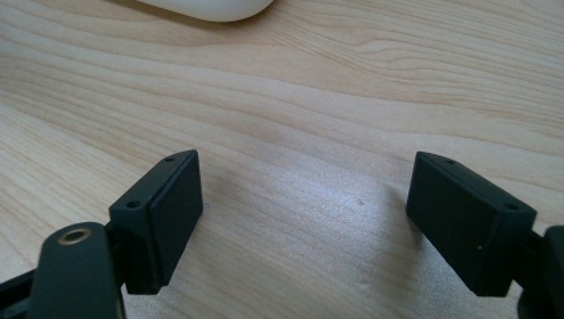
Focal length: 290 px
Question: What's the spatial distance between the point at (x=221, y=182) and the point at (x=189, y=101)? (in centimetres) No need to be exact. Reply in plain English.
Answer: It's about 4 centimetres.

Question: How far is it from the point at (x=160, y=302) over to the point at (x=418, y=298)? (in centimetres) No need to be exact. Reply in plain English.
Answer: Looks like 8 centimetres.

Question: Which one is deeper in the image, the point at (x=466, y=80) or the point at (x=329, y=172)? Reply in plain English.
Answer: Looks like the point at (x=466, y=80).

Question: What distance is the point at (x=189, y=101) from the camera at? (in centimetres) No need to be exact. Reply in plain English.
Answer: Around 12 centimetres.

